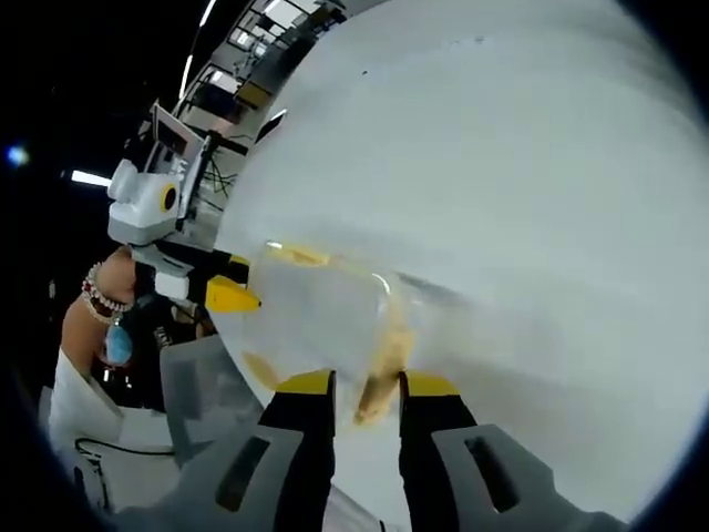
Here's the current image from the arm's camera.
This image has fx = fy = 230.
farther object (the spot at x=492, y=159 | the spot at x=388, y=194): the spot at x=388, y=194
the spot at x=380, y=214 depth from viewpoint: 224 mm
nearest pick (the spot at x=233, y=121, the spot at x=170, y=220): the spot at x=170, y=220
